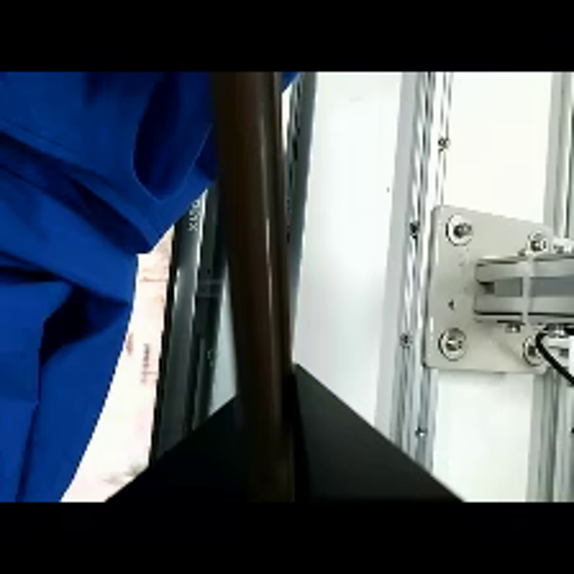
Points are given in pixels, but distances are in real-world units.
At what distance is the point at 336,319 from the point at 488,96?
188 millimetres

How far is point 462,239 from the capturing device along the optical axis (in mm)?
381

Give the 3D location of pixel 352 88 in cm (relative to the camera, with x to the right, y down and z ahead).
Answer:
(5.0, -12.4, 36.8)

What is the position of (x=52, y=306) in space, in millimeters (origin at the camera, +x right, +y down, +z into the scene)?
(-87, 4, 248)

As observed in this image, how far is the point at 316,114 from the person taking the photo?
0.357 meters

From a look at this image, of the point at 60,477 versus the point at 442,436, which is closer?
the point at 60,477

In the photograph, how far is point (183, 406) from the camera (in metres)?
0.325

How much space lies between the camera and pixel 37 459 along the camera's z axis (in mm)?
259

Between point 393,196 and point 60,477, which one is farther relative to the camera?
point 393,196

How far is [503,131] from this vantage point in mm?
416

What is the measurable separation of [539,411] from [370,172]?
0.683 feet

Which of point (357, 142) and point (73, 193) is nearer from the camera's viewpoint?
point (73, 193)

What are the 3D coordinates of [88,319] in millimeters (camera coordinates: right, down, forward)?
(-76, 10, 260)

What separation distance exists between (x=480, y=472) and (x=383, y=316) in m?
0.129

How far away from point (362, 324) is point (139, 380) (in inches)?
5.39

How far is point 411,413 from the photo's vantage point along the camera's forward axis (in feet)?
1.217

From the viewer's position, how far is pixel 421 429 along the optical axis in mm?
371

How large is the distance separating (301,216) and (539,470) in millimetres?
248

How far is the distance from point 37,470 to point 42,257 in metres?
0.093

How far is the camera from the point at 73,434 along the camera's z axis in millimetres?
262

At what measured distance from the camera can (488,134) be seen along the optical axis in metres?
0.410
